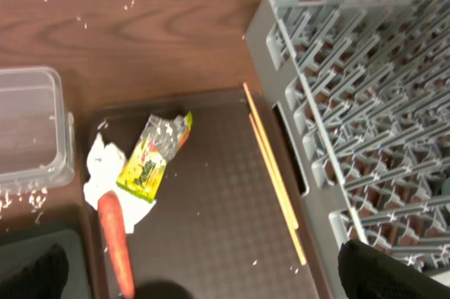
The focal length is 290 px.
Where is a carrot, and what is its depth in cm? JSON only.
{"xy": [110, 211], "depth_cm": 35.9}
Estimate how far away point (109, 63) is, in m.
0.460
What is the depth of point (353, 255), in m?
0.088
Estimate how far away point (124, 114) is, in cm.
43.4
